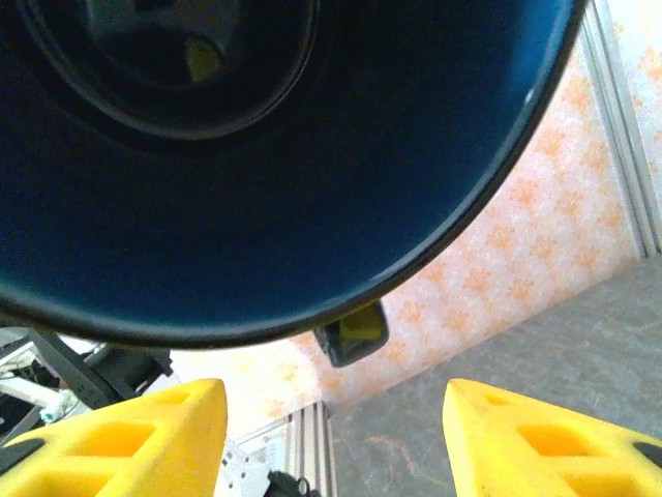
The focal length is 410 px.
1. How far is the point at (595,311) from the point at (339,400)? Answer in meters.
~0.521 m.
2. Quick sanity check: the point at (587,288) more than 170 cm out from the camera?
No.
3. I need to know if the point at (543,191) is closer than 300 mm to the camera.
No.
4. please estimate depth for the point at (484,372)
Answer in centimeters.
~70.7 cm.
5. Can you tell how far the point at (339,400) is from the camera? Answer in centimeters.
~86.2 cm.
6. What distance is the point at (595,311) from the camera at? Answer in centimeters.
~70.5 cm.
